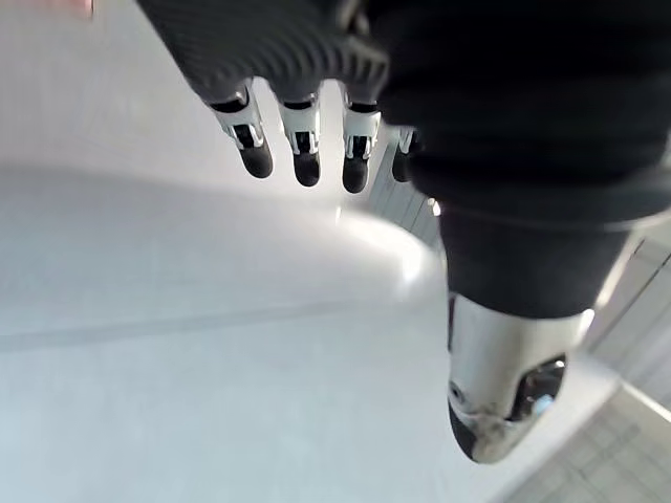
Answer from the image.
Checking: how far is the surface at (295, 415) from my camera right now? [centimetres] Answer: roughly 68.8 centimetres
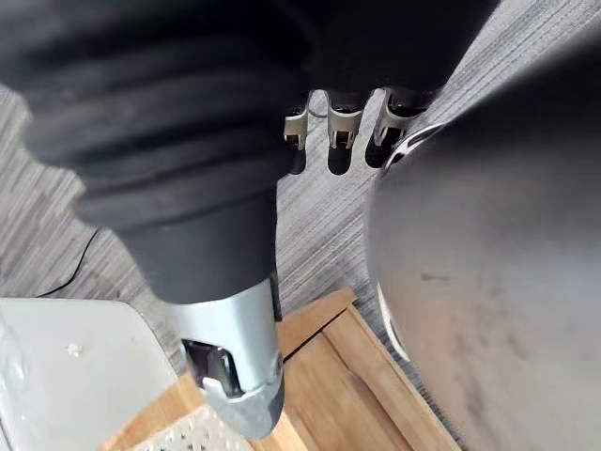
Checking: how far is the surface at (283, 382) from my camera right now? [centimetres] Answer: roughly 8.1 centimetres
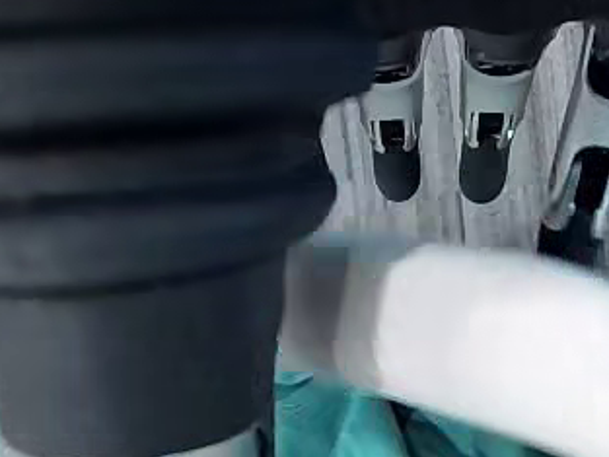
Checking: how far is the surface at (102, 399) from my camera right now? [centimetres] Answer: roughly 5.3 centimetres
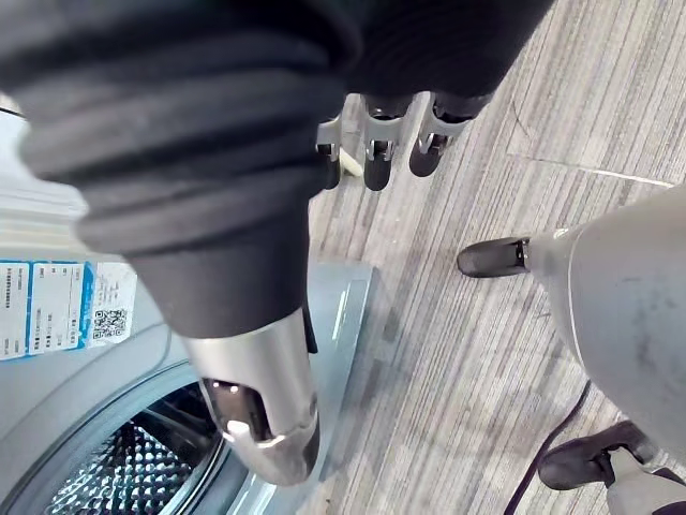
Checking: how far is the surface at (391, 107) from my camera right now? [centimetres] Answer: roughly 11.9 centimetres
